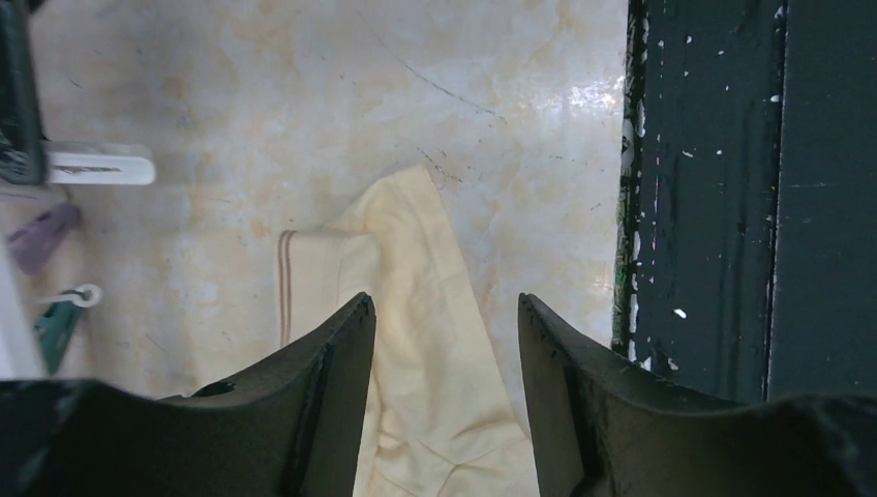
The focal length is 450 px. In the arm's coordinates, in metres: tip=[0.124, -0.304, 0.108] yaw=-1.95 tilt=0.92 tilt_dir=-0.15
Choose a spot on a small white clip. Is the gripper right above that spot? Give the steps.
Small white clip: pixel (86, 289)
Spot straight below the gripper: (497, 287)
Offset right in the picture ≈ -0.284 m
Offset up in the picture ≈ -0.007 m
Picture right, in the arm's axes = (cos(yaw), sin(yaw)) = (cos(-1.95), sin(-1.95)) = (-0.370, -0.929)
Picture up, in the arm's axes = (-sin(yaw), cos(yaw)) = (0.929, -0.370)
Move = offset right · picture right + offset up · picture up = -0.284 · (-0.370, -0.929) + (-0.007) · (0.929, -0.370) = (0.099, 0.266) m
Goal = tip + move = (0.124, -0.304) + (0.099, 0.266) = (0.223, -0.038) m
Distance to move = √(0.099² + 0.266²) = 0.284 m
Lined up (within 0.02 m)? 0.284 ≥ 0.02, so no
